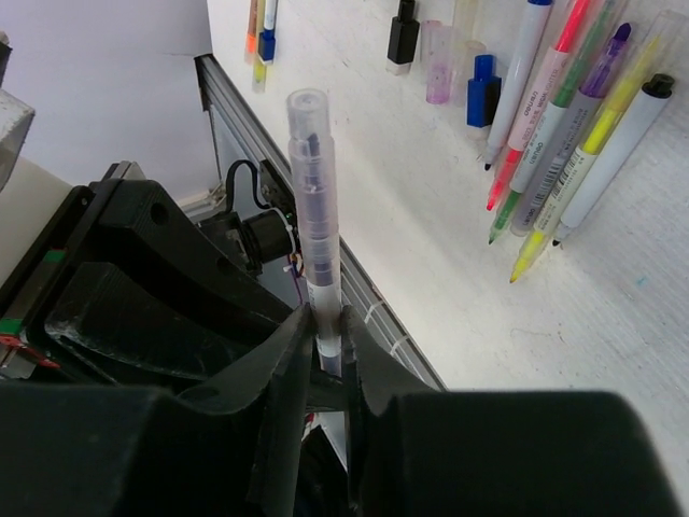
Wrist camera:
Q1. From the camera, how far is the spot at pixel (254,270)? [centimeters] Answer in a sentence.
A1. The spot at pixel (254,270) appears at a camera distance of 51.2 centimeters.

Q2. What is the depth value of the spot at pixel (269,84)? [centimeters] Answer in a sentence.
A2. The range from the camera to the spot at pixel (269,84) is 46.3 centimeters.

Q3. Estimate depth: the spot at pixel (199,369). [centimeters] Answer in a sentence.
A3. From the lens, the spot at pixel (199,369) is about 13.9 centimeters away.

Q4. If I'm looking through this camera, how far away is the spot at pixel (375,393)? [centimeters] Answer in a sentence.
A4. From the viewpoint of this photo, the spot at pixel (375,393) is 7.4 centimeters away.

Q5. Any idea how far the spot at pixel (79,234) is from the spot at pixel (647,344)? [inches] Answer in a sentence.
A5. In the real scene, the spot at pixel (79,234) and the spot at pixel (647,344) are separated by 9.4 inches, point to point.

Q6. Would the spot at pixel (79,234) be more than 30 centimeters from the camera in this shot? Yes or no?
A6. No

